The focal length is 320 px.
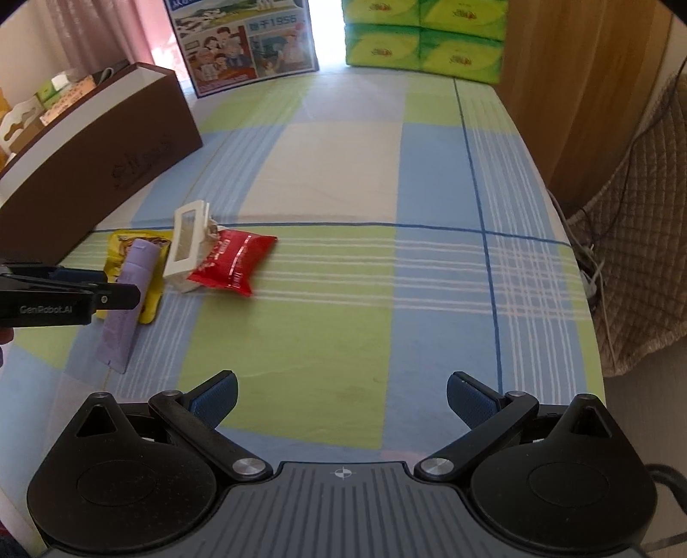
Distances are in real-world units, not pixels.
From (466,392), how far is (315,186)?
0.806 ft

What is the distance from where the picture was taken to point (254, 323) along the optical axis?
0.231m

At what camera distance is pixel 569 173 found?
0.640 m

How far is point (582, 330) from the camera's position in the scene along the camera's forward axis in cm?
20.3

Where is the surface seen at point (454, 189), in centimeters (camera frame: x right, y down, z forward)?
(10.6, -10.3, 28.4)

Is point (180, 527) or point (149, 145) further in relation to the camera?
point (149, 145)

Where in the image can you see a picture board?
[244,43]

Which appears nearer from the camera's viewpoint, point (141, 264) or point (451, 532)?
point (451, 532)

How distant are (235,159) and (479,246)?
0.282 meters

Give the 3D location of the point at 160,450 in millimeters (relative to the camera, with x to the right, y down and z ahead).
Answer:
(-39, 33, 56)

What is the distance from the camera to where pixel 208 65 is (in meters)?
0.406

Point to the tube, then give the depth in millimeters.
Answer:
(124, 329), 218 millimeters

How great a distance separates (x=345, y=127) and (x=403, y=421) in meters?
0.326

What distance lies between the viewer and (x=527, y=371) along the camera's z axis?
0.195m

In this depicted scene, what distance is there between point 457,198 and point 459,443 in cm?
25.9

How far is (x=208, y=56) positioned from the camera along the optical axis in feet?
1.285

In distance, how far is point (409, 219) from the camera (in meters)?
0.268

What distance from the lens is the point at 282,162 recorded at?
0.324 m

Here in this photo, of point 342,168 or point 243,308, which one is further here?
point 342,168
